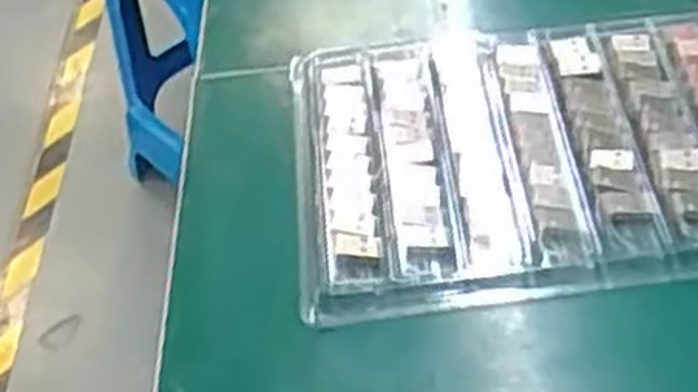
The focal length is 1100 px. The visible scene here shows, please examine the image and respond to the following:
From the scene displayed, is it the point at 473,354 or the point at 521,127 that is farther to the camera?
the point at 521,127

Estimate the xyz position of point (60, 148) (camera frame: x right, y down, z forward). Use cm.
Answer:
(-45.2, -7.4, 176.4)

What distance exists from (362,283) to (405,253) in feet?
0.07

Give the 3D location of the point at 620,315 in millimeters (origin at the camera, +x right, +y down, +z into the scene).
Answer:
(105, 46, 419)

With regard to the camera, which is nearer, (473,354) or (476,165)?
(473,354)

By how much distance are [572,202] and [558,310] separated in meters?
0.05

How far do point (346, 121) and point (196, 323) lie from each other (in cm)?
12.9

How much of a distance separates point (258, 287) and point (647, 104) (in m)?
0.19

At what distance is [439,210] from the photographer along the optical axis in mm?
465

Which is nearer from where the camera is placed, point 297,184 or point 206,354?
point 206,354

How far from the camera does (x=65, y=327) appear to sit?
1512 mm

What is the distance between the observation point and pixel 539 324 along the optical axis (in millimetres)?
421

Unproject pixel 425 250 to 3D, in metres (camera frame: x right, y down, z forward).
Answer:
(0.031, 0.022, 0.446)

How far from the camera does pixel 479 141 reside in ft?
1.61

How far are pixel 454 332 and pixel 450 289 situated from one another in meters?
0.02

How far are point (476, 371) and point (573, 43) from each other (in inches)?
7.53

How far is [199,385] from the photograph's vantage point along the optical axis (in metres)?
0.41

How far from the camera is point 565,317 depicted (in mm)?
422

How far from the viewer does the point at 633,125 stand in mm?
480

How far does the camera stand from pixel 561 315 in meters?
0.42

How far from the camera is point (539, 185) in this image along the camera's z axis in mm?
461
